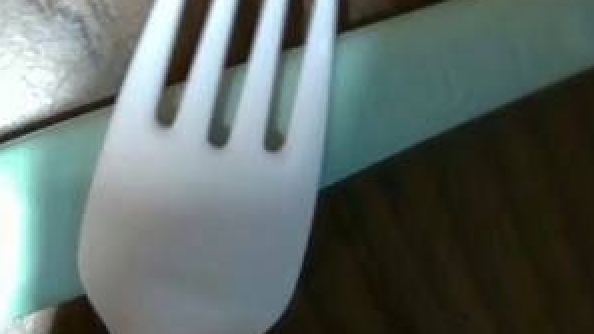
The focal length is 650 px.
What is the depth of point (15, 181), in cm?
8.0
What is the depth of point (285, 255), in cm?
8.0
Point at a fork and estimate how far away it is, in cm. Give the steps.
Pixel: (203, 207)
Edge pixels: (88, 197), (303, 254)
Apparent span = √((303 − 88)² + (254 − 197)²) = 222 px
Physical span ≈ 2.7 cm
Depth = focal length × physical span / apparent span = 650 × 2.7 / 222 = 7.9 cm
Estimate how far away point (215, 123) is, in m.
0.077
